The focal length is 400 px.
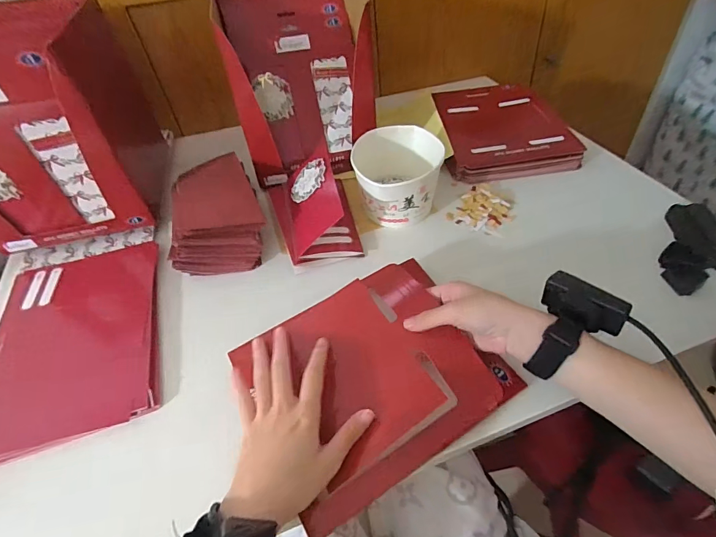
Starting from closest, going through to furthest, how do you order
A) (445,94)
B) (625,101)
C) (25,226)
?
(25,226) < (445,94) < (625,101)

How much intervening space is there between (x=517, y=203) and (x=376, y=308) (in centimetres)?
31.0

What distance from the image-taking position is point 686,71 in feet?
3.514

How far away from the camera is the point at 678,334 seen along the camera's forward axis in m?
0.475

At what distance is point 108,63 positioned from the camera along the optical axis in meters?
0.581

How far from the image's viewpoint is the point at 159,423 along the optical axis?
407 mm

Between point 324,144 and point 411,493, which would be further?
point 324,144

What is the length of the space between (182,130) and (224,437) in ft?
2.123

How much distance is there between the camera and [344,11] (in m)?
0.661

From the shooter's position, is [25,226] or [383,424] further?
[25,226]

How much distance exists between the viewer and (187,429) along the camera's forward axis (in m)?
0.404

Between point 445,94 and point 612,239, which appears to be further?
point 445,94

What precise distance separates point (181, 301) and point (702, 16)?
1453 millimetres

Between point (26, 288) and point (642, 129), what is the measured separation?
158.3 cm

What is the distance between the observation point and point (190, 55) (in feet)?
2.403

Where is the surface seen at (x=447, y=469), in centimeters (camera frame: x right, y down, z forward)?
(9.4, 21.1, 41.5)

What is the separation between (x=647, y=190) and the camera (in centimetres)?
57.6

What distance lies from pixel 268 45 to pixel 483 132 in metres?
0.384

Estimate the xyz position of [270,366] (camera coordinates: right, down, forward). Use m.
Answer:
(-0.081, 0.091, 0.380)

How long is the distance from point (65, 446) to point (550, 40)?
112.6 centimetres

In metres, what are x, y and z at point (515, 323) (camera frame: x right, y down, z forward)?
(0.140, 0.048, 0.347)

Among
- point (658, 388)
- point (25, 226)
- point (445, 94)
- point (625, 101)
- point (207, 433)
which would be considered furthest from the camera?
point (625, 101)

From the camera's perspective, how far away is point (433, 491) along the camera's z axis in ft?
1.313
